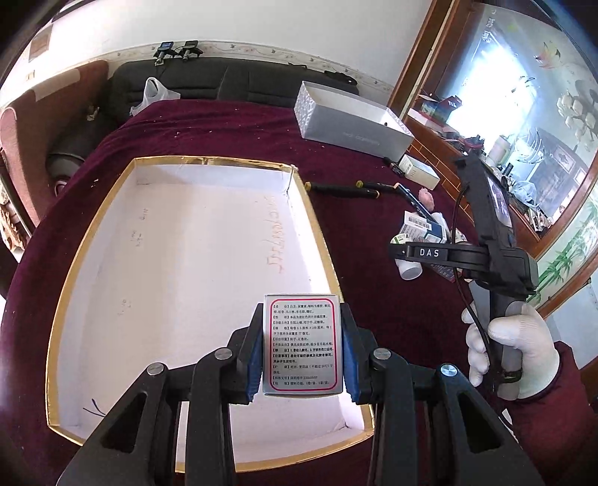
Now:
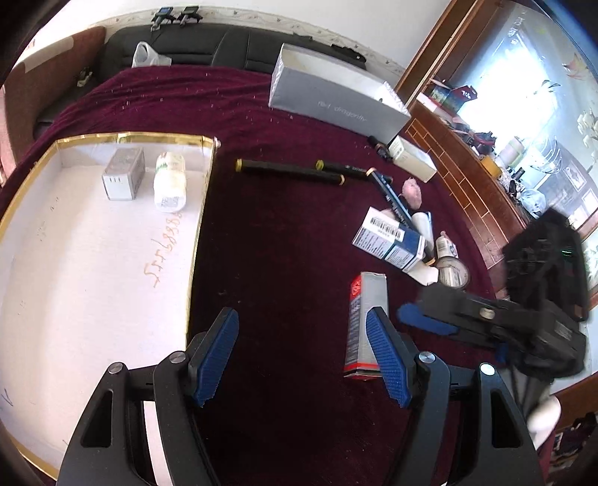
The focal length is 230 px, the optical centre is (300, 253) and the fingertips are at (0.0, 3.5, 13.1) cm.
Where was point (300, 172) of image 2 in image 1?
[349, 190]
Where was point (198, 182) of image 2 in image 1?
[281, 198]
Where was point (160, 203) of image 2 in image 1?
[259, 213]
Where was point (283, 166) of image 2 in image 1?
[335, 186]
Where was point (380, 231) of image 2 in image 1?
[416, 225]
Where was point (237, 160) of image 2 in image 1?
[306, 183]
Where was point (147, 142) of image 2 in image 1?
[232, 165]
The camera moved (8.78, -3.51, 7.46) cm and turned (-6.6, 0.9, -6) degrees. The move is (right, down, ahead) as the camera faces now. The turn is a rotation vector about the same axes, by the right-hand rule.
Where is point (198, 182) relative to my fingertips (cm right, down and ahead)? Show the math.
Match in image 1: (281, 198)
Lens distortion: too large to triangulate
Depth by eye: about 21.9 cm
Right of the camera: about -10.9 cm
Down from the camera: about -7.6 cm
Offset = (right, down, depth) - fingertips = (-10.9, -7.6, 21.9) - (0.0, 3.5, 13.1) = (-10.9, -11.1, 8.8) cm
Between the fingers? no
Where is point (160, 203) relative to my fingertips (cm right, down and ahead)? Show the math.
Match in image 1: (259, 213)
Lens distortion: too large to triangulate
Depth by eye: about 17.7 cm
Right of the camera: about -12.7 cm
Down from the camera: about -4.6 cm
Offset = (right, down, depth) - fingertips = (-12.7, -4.6, 17.7) - (0.0, 3.5, 13.1) = (-12.7, -8.1, 4.6) cm
Between the fingers? no
